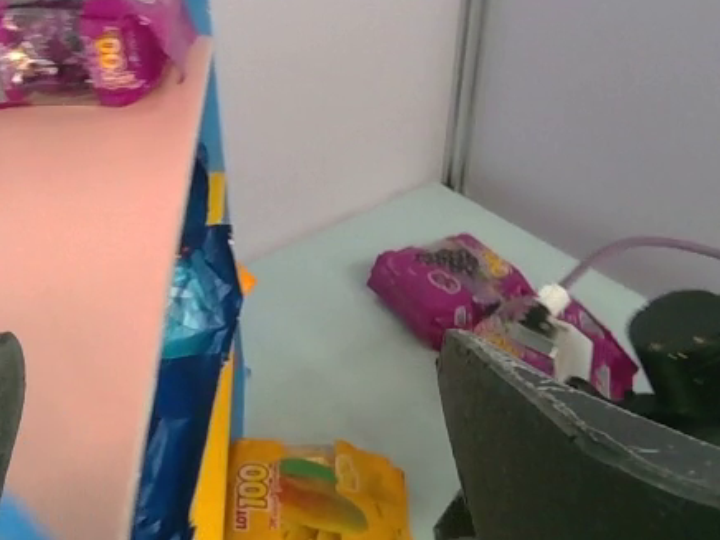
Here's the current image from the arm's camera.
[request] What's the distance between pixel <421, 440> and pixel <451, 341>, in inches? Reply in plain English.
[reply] Between pixel <421, 440> and pixel <451, 341>, the distance is 25.2in.
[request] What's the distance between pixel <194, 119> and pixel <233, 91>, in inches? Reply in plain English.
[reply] Between pixel <194, 119> and pixel <233, 91>, the distance is 16.4in.
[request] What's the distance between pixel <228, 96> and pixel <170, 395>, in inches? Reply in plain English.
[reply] Between pixel <228, 96> and pixel <170, 395>, the distance is 22.2in.
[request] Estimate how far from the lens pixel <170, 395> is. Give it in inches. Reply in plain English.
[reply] Pixel <170, 395> has a depth from the camera of 14.1in.
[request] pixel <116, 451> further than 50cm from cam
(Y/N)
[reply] N.
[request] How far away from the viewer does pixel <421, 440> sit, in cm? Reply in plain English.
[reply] Along the camera's viewing axis, pixel <421, 440> is 76.5cm out.
